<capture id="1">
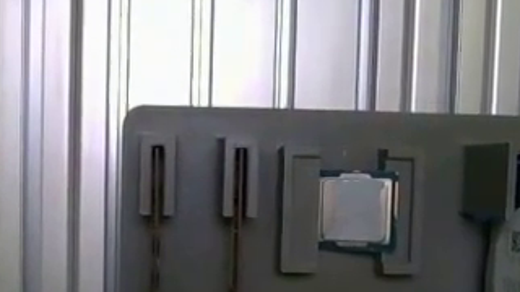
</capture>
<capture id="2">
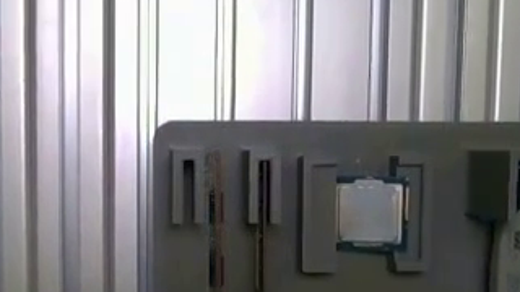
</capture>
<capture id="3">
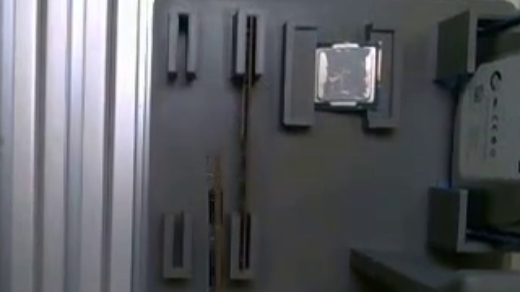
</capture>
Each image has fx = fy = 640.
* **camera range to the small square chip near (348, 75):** 349 mm.
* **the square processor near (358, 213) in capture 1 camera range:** 291 mm.
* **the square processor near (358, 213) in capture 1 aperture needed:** 32 mm.
